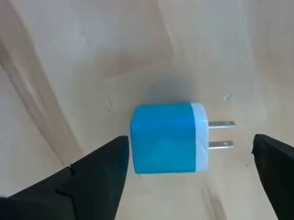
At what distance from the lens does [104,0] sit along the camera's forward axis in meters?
0.131

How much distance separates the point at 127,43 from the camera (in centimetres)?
13.7

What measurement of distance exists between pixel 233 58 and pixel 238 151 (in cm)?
6.2

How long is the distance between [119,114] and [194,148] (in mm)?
57

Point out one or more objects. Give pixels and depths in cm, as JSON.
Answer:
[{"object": "blue plug adapter", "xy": [168, 139], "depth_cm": 11.6}]

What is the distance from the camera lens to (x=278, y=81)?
0.450ft

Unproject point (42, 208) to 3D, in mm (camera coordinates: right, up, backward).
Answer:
(-20, -20, -49)

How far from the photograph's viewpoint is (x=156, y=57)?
5.47 inches

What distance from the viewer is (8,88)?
0.152 m

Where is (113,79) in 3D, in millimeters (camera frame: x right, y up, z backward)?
(-19, 18, -145)

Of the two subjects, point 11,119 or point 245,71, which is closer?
point 245,71

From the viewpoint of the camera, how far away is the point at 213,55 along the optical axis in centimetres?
13.5

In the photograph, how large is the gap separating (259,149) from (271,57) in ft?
0.217

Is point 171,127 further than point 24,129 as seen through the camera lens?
No

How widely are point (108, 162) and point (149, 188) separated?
0.317 ft

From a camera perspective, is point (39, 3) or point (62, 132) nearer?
point (39, 3)

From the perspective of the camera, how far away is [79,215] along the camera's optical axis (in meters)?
0.064

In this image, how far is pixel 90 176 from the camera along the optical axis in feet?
0.231
